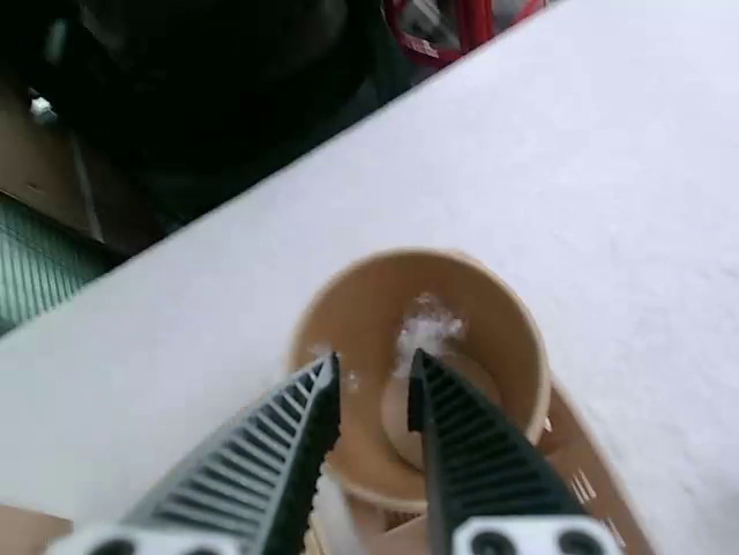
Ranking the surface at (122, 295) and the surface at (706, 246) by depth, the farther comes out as the surface at (122, 295).
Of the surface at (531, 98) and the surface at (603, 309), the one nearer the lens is the surface at (603, 309).
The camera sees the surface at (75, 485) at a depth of 32 centimeters.
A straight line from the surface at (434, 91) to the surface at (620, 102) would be 12 centimeters long.
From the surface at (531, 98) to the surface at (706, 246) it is 14 centimeters.
